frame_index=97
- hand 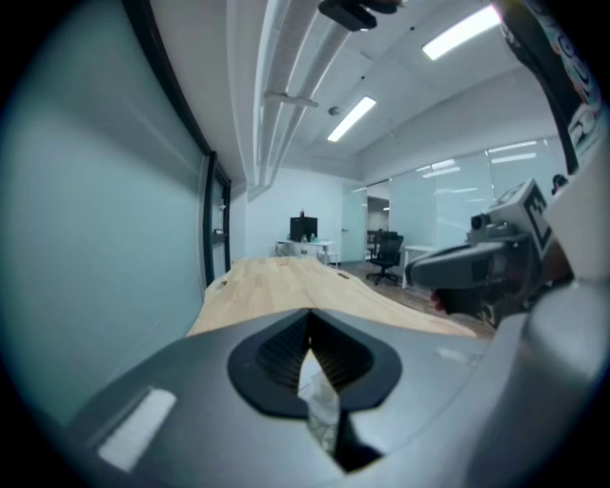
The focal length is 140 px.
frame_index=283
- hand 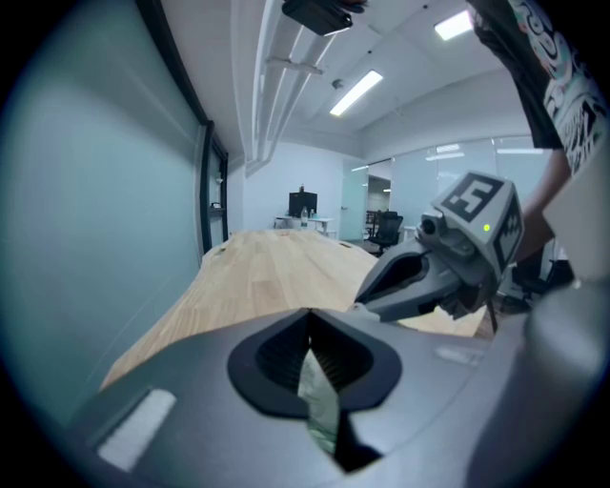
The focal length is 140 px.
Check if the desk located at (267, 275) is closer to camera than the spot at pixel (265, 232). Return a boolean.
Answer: true
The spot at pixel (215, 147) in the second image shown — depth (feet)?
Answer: It's 4.5 feet away.
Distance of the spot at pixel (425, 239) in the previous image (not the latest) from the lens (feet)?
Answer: Roughly 8.2 feet.
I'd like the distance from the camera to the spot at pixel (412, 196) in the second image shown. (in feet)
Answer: That's 8.9 feet.
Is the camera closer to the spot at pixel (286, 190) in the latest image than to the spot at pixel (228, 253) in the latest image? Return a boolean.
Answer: false
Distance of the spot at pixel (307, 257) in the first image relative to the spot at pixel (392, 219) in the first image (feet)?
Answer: Roughly 9.7 feet.
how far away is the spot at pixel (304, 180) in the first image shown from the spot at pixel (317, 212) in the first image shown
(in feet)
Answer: My estimate is 2.9 feet.
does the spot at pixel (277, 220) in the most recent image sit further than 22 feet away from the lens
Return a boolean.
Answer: false
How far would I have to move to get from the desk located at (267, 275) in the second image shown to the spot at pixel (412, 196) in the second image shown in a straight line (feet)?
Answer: About 11.6 feet apart.
